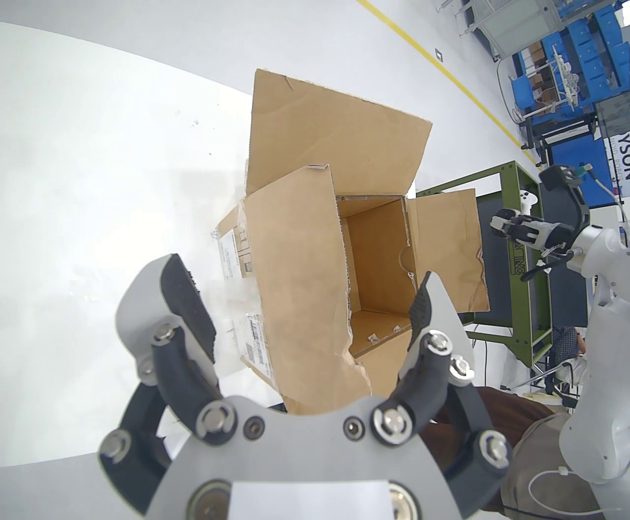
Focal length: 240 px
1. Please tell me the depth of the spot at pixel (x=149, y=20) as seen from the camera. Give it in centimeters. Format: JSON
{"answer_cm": 90.5}
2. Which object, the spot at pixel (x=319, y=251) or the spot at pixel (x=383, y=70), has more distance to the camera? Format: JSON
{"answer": "spot at pixel (x=383, y=70)"}
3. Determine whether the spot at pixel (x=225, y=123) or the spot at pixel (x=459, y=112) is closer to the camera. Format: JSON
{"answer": "spot at pixel (x=225, y=123)"}
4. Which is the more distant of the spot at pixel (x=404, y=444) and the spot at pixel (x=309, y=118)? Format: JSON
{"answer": "spot at pixel (x=309, y=118)"}
